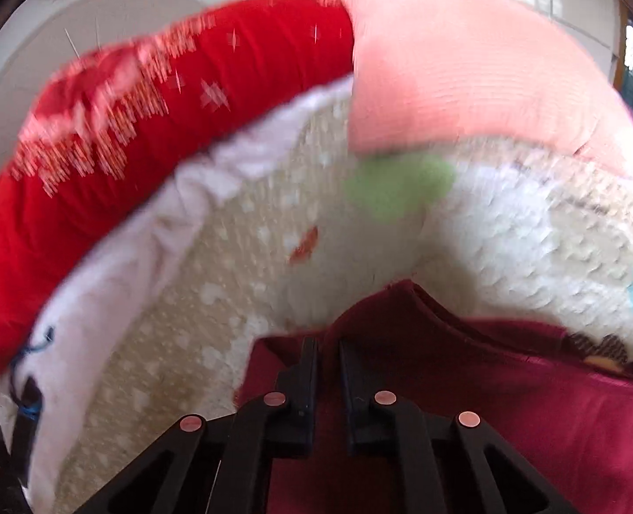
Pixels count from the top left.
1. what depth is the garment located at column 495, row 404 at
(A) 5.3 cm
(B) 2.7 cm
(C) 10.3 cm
(C)
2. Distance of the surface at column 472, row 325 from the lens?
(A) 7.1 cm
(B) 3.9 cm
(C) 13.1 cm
(C)
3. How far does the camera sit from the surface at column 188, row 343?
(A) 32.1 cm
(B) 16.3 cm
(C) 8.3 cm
(B)
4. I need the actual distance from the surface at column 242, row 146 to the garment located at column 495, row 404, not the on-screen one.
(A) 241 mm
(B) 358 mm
(B)
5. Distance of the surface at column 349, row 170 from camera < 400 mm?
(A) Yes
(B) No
(A)
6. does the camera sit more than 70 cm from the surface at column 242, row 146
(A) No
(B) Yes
(A)
